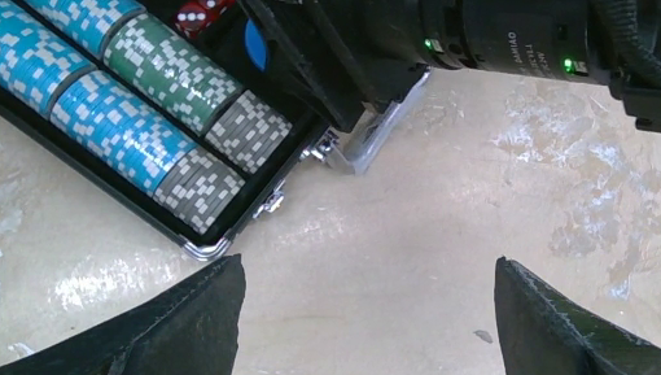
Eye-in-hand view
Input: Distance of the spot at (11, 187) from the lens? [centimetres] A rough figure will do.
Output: 34
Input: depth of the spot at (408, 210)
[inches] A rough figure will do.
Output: 15
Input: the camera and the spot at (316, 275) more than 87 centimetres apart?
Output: No
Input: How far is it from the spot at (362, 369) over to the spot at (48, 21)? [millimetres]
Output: 275
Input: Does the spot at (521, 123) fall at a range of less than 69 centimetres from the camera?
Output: Yes
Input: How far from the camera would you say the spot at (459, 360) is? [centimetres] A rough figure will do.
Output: 37
